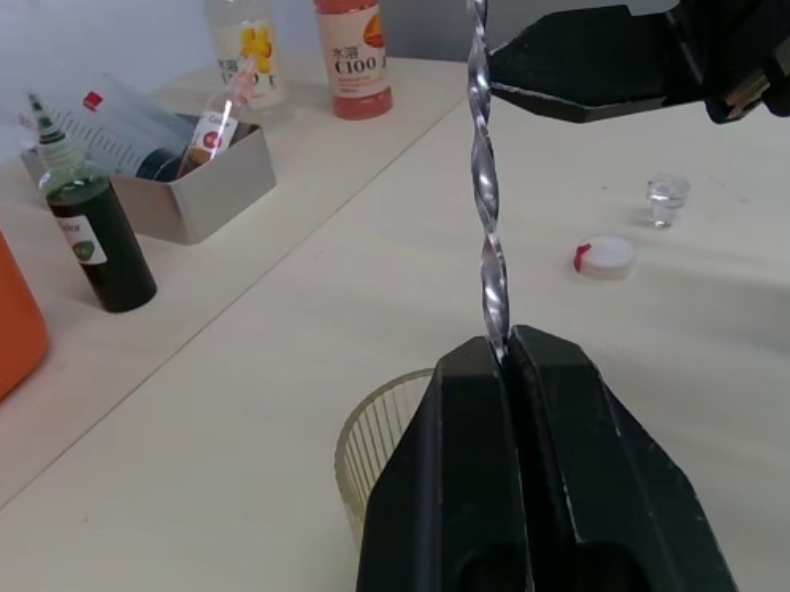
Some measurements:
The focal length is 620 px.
<question>Is the white cap seen at [602, 256] small enough across to fit a 73 mm opening?</question>
<answer>yes</answer>
<question>From where this photo was taken, how far away is the white cap seen at [602, 256]?</question>
<answer>395 mm</answer>
